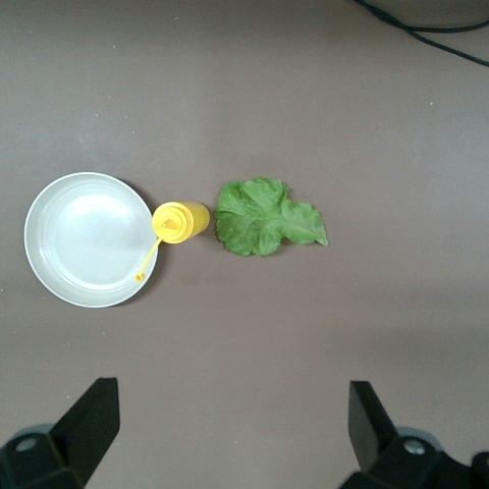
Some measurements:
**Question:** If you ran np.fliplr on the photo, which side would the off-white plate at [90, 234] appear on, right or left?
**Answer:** right

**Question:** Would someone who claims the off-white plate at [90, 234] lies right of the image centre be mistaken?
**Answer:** yes

